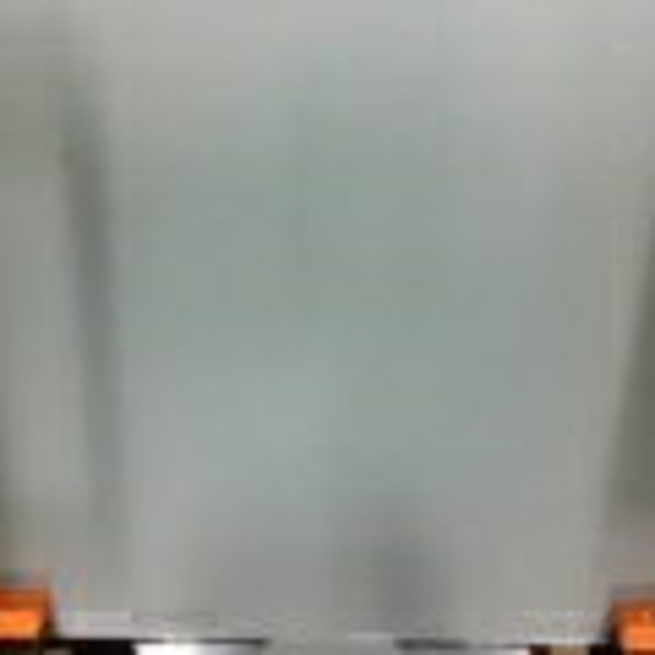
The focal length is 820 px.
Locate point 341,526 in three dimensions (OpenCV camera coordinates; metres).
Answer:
(-0.006, 0.078, 0.372)

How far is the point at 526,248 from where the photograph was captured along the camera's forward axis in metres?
0.318

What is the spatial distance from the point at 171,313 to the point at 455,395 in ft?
0.394

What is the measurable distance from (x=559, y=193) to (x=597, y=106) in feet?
0.107

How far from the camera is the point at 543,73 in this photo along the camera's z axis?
297 millimetres

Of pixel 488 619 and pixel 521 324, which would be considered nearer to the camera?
pixel 521 324

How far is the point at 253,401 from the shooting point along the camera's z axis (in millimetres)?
344

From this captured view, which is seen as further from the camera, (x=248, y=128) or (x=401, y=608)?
(x=401, y=608)

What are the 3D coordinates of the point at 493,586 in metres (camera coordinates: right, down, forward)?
(0.065, 0.108, 0.383)

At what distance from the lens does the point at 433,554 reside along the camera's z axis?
1.234 ft

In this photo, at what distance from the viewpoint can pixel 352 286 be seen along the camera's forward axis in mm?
324

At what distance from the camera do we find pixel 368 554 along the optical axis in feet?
1.236

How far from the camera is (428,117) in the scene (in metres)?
0.302

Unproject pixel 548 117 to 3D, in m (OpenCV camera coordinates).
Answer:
(0.071, -0.086, 0.302)

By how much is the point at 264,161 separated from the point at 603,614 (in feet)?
0.840

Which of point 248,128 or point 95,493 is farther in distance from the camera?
point 95,493

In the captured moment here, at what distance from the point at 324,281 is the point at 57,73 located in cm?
12.0

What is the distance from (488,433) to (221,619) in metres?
0.157

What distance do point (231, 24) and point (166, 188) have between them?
6.3 centimetres

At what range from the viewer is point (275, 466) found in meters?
0.358

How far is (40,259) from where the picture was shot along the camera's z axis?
1.051 ft
